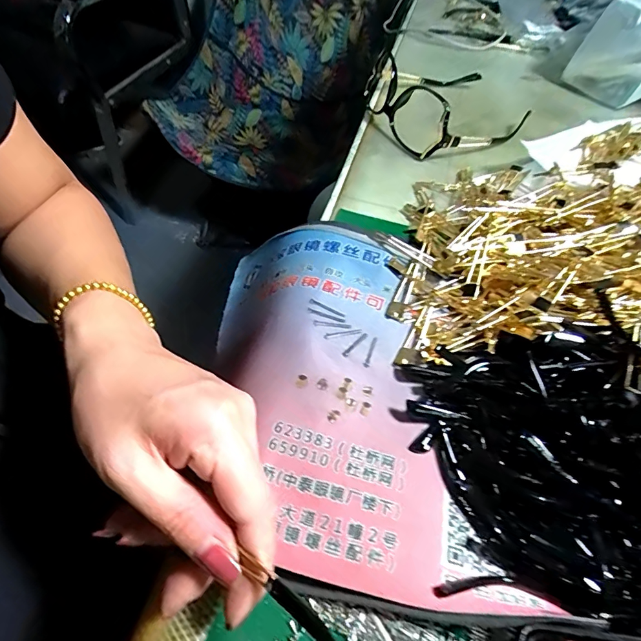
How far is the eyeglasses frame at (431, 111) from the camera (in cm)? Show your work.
Endpoints: (363, 93), (518, 132)
Real size ≈ 16.8 cm
Size in the image = √((518 − 363)² + (132 − 93)²) = 160 px
Focal length ≈ 420 px
Distance = focal length × real size / size in the image = 420 × 16.8 / 160 = 44.1 cm
